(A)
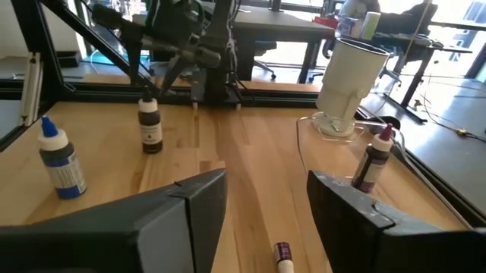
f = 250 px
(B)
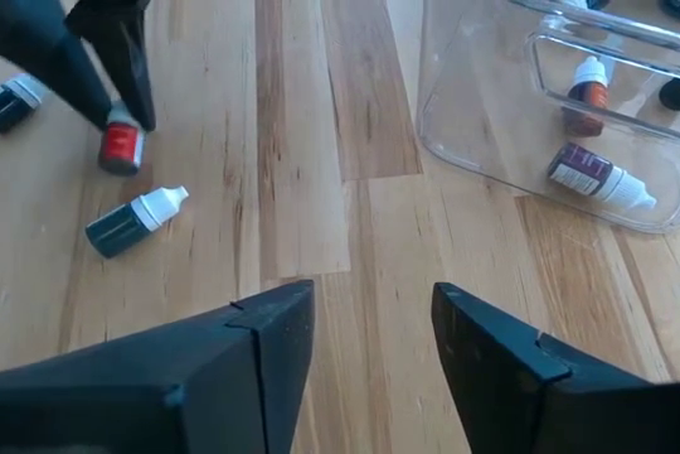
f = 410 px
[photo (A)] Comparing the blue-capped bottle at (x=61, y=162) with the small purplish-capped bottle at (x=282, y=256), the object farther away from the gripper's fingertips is the blue-capped bottle.
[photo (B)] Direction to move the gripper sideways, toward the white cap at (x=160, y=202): left.
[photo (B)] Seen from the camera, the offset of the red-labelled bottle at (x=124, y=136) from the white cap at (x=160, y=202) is 23 millimetres to the left, 34 millimetres up and 10 millimetres forward.
